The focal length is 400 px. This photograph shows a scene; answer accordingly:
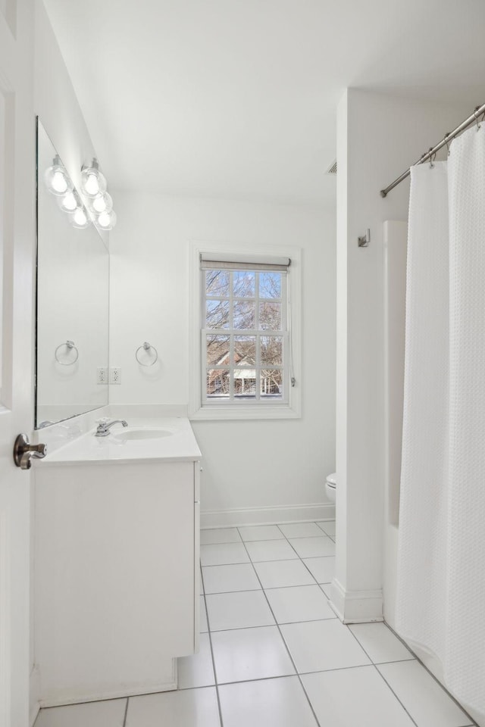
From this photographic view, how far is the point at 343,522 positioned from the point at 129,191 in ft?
8.32

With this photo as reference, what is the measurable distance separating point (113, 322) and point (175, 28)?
1.73m

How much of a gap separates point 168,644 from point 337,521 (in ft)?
3.07

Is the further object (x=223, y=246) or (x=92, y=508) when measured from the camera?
(x=223, y=246)

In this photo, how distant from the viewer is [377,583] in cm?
188

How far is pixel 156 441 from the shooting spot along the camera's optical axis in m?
1.78

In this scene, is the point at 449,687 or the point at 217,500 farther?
the point at 217,500

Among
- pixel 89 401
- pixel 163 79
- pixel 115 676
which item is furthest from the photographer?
pixel 89 401

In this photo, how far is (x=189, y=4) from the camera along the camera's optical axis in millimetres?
1435

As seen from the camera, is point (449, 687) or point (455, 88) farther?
point (455, 88)

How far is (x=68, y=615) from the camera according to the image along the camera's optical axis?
1.40m

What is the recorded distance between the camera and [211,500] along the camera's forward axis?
2.94 meters

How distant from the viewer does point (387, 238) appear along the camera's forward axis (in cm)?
184

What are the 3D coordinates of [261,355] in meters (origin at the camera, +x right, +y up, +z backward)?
(0.15, 0.06, -3.13)

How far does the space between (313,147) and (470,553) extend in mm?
2171

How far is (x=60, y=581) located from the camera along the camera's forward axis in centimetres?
139

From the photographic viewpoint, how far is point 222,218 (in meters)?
2.98

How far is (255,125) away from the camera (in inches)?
84.1

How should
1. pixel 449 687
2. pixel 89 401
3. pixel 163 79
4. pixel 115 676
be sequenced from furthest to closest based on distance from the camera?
pixel 89 401 → pixel 163 79 → pixel 115 676 → pixel 449 687

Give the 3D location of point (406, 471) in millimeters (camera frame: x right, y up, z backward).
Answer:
(607, -400, -1493)

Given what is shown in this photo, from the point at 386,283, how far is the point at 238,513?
6.44ft

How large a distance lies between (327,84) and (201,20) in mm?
635

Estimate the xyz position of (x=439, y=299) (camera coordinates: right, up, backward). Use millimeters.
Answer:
(746, 242, -1525)
